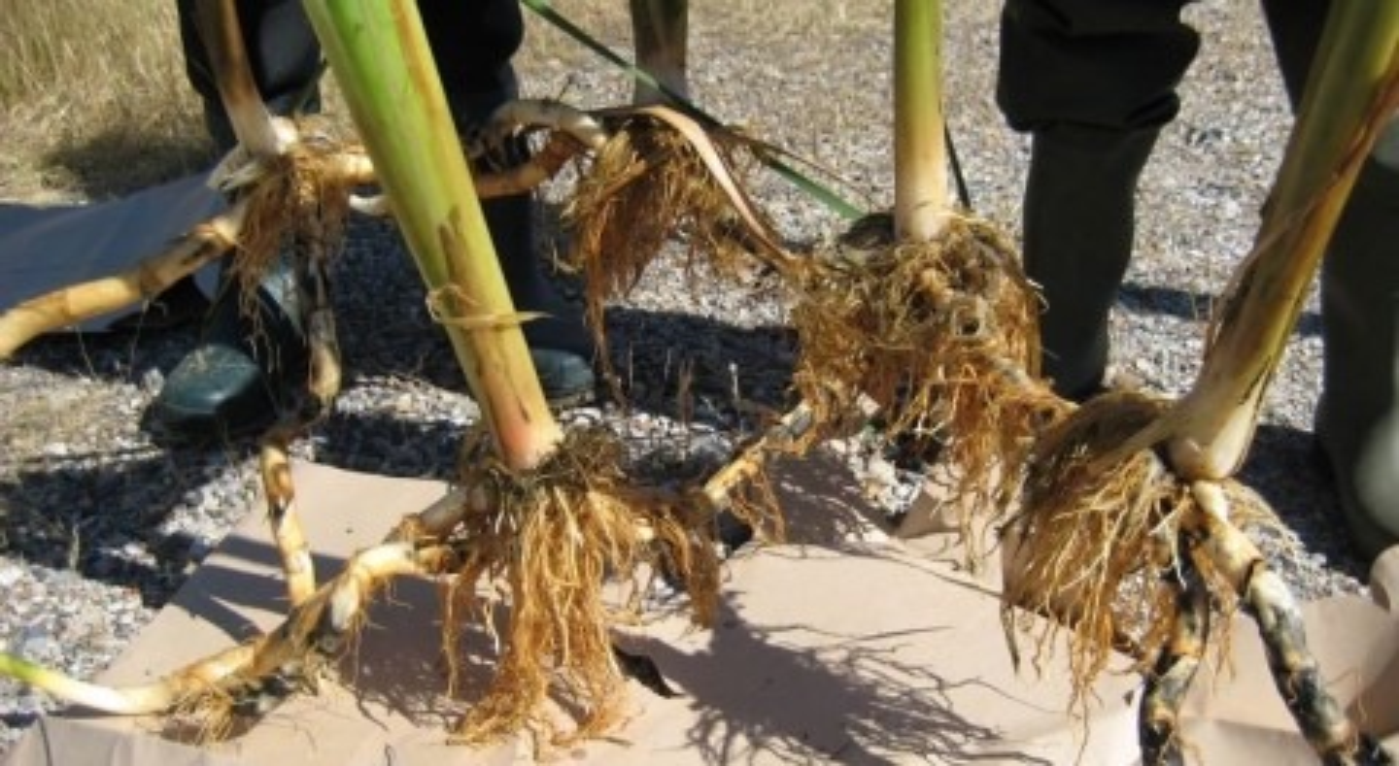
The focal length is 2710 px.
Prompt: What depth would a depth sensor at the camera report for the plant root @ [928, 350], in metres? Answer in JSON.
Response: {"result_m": 2.54}

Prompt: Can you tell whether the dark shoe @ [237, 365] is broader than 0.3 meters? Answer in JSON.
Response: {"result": false}

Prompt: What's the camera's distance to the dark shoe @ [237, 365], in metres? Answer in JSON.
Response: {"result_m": 3.23}

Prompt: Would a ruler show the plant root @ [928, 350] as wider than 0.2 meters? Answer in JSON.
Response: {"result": true}

